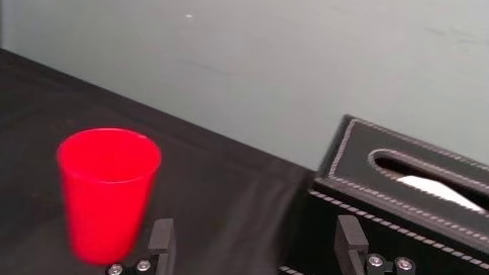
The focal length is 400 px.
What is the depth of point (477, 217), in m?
0.261
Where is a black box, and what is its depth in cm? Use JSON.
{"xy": [428, 234], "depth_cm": 24.2}
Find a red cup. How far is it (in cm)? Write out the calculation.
Position in the image: (108, 193)
Endpoints: (64, 197), (150, 197)
Size in pixels = 150 - 64 = 86 px
Real size ≈ 5.5 cm
Depth = focal length × real size / size in pixels = 400 × 5.5 / 86 = 25.6 cm
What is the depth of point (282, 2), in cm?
68.7
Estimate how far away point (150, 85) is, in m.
0.845
